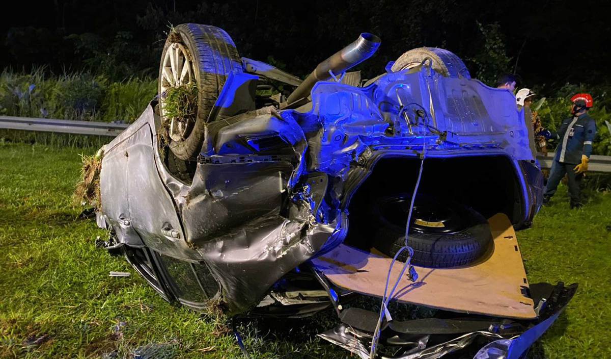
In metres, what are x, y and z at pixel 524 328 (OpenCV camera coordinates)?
(1.03, 0.70, 2.12)

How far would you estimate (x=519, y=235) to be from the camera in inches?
200

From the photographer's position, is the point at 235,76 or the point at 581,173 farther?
the point at 581,173

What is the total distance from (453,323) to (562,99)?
24.0 feet

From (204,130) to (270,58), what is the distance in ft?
40.9

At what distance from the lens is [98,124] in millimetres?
8500

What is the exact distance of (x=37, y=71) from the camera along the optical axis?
10.4m

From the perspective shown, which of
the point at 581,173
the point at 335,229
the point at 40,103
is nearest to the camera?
the point at 335,229

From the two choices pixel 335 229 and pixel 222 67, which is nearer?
pixel 335 229

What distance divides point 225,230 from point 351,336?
0.81m

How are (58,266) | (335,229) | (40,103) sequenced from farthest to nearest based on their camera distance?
(40,103) > (58,266) > (335,229)

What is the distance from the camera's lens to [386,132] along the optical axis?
7.86ft

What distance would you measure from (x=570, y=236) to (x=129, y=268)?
4.72m

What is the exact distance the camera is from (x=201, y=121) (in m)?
2.53

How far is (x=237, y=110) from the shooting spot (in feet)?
7.70

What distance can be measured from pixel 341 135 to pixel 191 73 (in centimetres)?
109

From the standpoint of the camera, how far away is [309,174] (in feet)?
7.21

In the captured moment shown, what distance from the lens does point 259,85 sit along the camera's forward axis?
3.91 metres

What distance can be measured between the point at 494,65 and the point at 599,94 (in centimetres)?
231

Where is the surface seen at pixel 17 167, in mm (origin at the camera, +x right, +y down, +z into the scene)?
(-4371, -189, 6852)

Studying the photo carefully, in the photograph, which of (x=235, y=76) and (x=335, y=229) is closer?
(x=335, y=229)

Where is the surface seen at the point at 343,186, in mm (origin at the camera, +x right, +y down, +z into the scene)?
(188, 37, 2236)

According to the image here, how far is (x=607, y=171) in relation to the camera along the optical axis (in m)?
6.40
